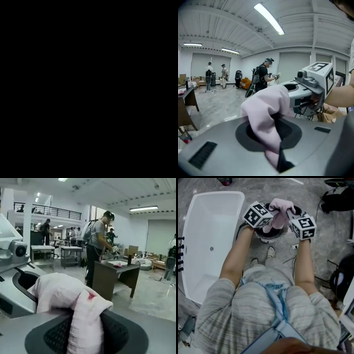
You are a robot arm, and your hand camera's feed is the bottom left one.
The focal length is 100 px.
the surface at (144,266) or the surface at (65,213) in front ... the surface at (144,266)
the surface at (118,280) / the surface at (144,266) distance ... 8.8 ft
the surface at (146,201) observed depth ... 9.1 ft
